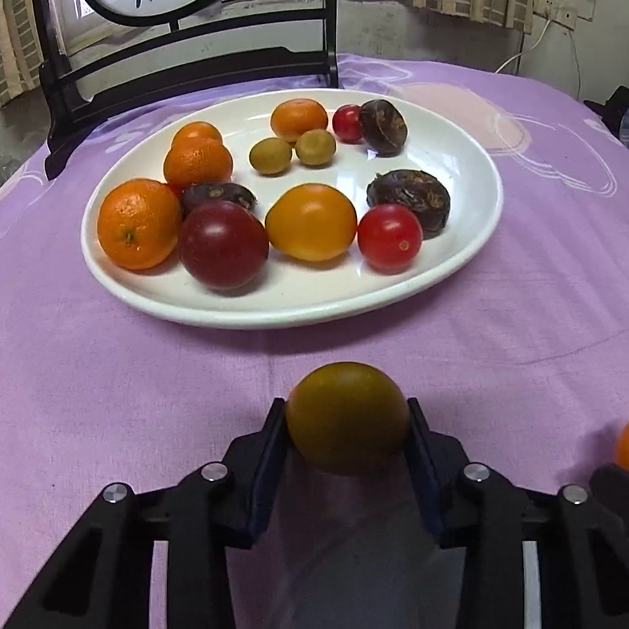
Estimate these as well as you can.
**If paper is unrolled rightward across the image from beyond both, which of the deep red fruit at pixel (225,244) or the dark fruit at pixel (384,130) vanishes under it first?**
The deep red fruit

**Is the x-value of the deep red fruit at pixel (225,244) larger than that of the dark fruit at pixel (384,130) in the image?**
No

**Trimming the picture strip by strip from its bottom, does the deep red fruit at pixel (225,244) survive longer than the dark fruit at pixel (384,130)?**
No

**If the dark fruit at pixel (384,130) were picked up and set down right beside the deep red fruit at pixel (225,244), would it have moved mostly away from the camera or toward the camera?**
Toward the camera

